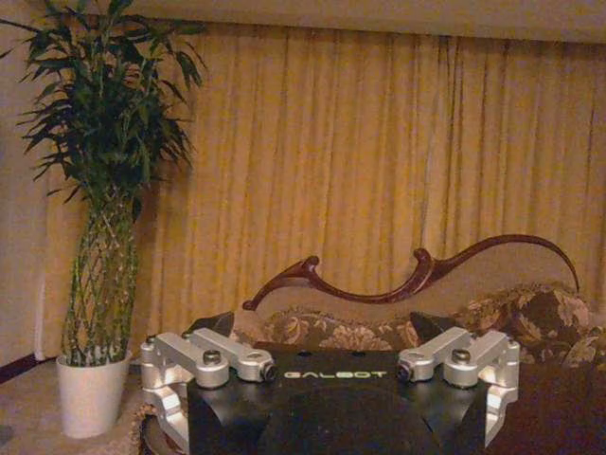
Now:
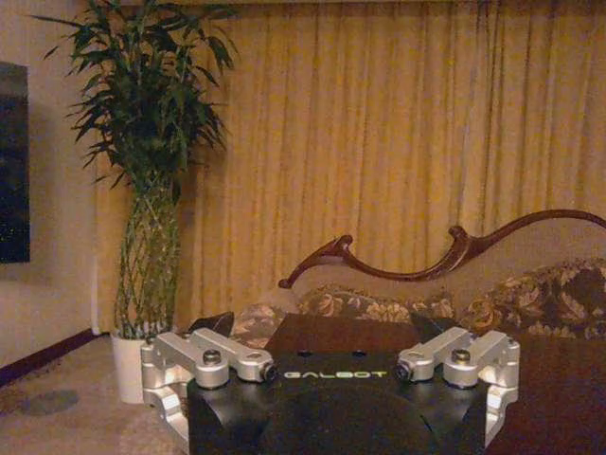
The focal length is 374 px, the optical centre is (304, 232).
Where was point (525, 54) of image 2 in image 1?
[482, 88]
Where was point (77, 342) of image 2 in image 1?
[16, 370]
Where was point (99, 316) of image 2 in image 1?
[44, 340]
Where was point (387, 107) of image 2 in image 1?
[354, 131]
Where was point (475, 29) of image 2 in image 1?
[437, 62]
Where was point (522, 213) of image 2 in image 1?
[481, 238]
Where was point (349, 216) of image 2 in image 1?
[315, 237]
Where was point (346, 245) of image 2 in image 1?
[312, 267]
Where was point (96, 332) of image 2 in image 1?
[39, 358]
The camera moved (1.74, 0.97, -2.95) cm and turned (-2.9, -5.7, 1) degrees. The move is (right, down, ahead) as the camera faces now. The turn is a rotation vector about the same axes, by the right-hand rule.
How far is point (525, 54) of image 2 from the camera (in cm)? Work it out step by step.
In image 1: (482, 88)
Lens distortion: small
Corrected for the turn = (482, 88) rotated by (2.9, 5.7, -1) degrees = (532, 53)
Disparity in x = 532 - 525 = 7 px, too small to triangulate
Depth ~ 228.4 cm
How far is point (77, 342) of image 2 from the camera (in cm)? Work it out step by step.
In image 1: (16, 370)
Lens distortion: small
Corrected for the turn = (16, 370) rotated by (2.9, 5.7, -1) degrees = (77, 345)
Disparity in y = 345 - 342 = 3 px, too small to triangulate
Depth ~ 252.9 cm
